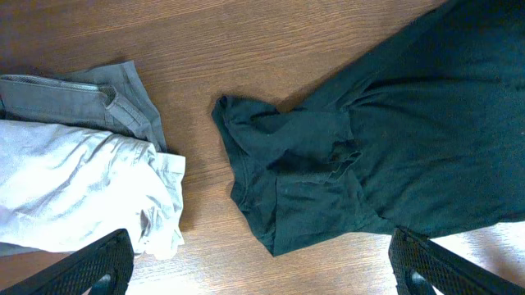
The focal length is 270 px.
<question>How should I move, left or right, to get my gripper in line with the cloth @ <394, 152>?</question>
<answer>Right</answer>
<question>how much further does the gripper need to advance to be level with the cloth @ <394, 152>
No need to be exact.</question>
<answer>11 in</answer>
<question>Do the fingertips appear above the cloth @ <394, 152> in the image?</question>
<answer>No</answer>
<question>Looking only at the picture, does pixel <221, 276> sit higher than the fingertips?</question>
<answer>No</answer>
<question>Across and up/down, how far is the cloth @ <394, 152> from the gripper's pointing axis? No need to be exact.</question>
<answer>Right by 8 in, then down by 4 in</answer>
